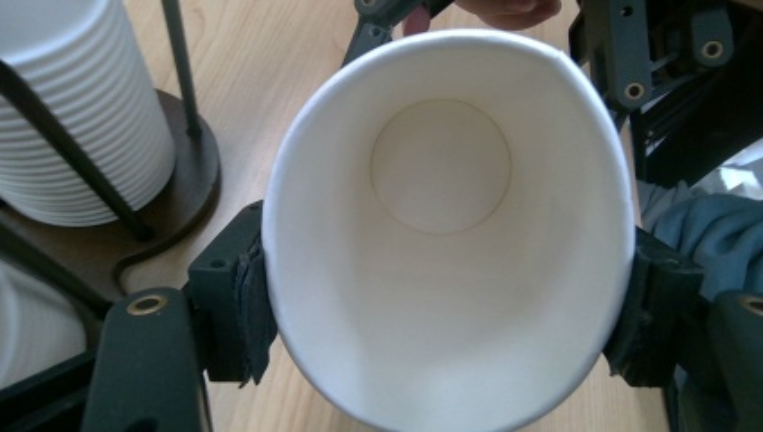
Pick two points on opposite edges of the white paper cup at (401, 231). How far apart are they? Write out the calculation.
Physical size ≈ 6.8 cm
Endpoints: (263, 231), (632, 231)
Size in pixels = 632 - 263 = 369 px
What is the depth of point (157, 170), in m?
0.19
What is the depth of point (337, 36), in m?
0.29
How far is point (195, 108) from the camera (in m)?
0.20
